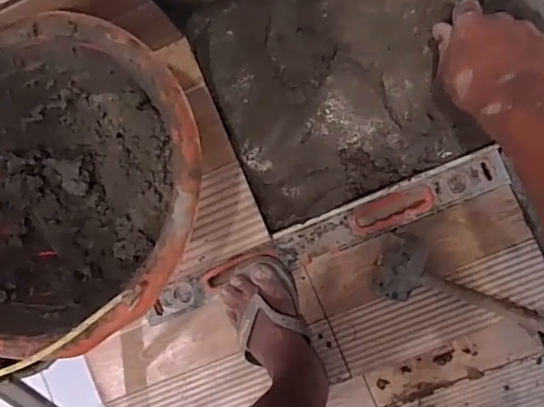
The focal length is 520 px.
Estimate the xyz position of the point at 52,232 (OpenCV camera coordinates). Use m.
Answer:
(-0.261, 0.035, 0.612)

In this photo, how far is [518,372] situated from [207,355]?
59.2 centimetres

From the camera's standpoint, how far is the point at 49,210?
1.984ft

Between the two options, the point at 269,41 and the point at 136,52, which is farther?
the point at 269,41

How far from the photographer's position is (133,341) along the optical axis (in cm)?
85.0

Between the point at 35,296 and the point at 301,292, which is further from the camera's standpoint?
the point at 301,292

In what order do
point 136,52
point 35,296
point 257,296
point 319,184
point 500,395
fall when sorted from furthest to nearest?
1. point 500,395
2. point 257,296
3. point 319,184
4. point 35,296
5. point 136,52

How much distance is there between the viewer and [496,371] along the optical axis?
3.281 ft

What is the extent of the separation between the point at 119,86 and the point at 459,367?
0.83m

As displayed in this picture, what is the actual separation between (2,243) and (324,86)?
1.286 ft

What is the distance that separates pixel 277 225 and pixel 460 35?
0.910 feet

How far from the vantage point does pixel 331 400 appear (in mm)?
1031

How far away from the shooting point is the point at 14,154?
22.39 inches

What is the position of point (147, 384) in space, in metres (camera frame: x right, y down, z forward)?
(-0.204, 0.296, 0.846)

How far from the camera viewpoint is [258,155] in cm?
60.6

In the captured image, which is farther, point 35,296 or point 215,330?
point 215,330

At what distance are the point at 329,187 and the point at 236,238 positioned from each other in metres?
0.12

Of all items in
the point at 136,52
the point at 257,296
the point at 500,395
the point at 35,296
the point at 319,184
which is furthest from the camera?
the point at 500,395

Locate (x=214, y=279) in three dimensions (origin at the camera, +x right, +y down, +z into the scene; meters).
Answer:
(-0.090, 0.119, 0.818)

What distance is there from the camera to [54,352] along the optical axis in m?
0.41

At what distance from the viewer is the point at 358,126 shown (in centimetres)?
59.6

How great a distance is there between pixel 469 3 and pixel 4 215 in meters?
0.52

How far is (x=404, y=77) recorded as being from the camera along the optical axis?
589 mm
